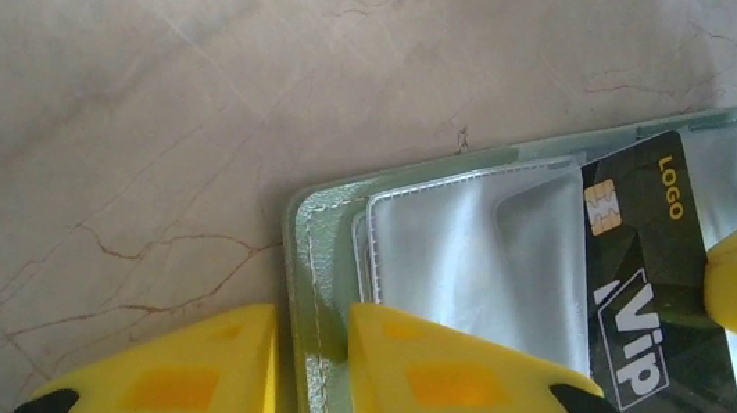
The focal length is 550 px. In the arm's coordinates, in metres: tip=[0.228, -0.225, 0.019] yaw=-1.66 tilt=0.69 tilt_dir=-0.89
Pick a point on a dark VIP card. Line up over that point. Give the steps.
Dark VIP card: at (658, 354)
Where the gripper would land: (307, 329)
Error right in the picture ~ 0.090 m
Error up in the picture ~ -0.019 m
Picture right, in the arm's axes = (cos(yaw), sin(yaw)) = (cos(-1.66), sin(-1.66)) = (-0.089, -0.996)
Picture up, in the arm's axes = (-sin(yaw), cos(yaw)) = (0.996, -0.089)
Move = error right * picture right + error up * picture up = 0.090 * (-0.089, -0.996) + (-0.019) * (0.996, -0.089) = (-0.027, -0.088) m
Target = tip + move = (0.228, -0.225) + (-0.027, -0.088) = (0.201, -0.313) m
Distance to move = sqrt((-0.027)**2 + (-0.088)**2) = 0.092 m
Lined up before the move (within 0.02 m)? 0.092 >= 0.02, so no
